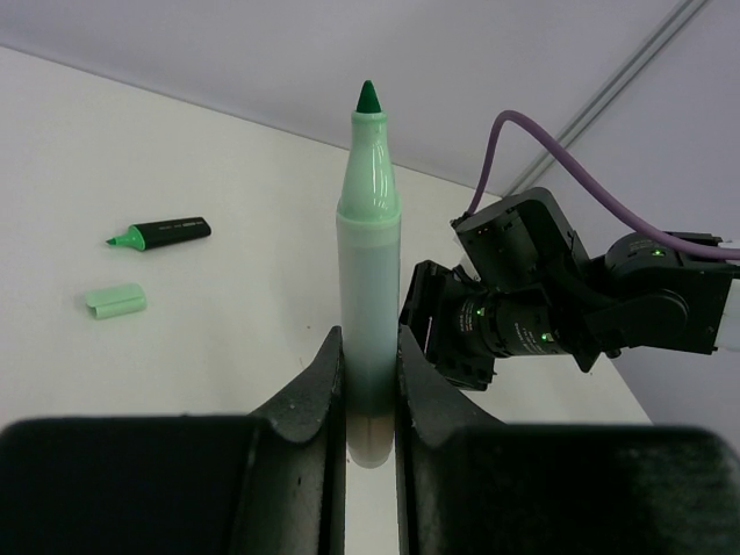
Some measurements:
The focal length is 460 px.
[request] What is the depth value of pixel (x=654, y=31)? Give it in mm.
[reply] Its depth is about 791 mm.
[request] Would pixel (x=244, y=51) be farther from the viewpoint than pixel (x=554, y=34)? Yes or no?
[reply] no
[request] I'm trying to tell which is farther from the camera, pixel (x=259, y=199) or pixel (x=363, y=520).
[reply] Farther: pixel (x=259, y=199)
